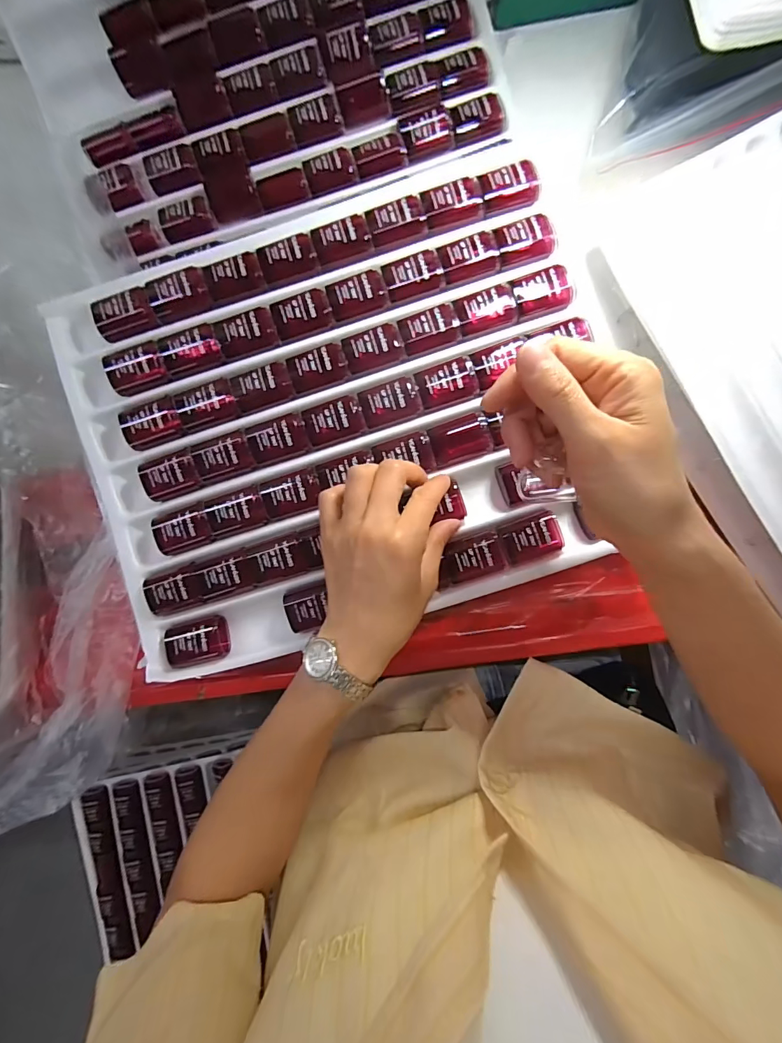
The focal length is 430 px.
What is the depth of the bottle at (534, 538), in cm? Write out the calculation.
Edge pixels: (502, 548), (560, 528)
Real size ≈ 4.5 cm
Size in the image = sqrt((560 - 502)^2 + (548 - 528)^2) = 61 px
Depth = focal length * real size / size in the image = 430 * 4.5 / 61 = 31.7 cm
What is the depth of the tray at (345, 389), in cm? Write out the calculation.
Edge pixels: (93, 487), (591, 335)
Real size ≈ 38.6 cm
Size in the image = sqrt((591 - 93)^2 + (487 - 335)^2) = 521 px
Depth = focal length * real size / size in the image = 430 * 38.6 / 521 = 31.9 cm
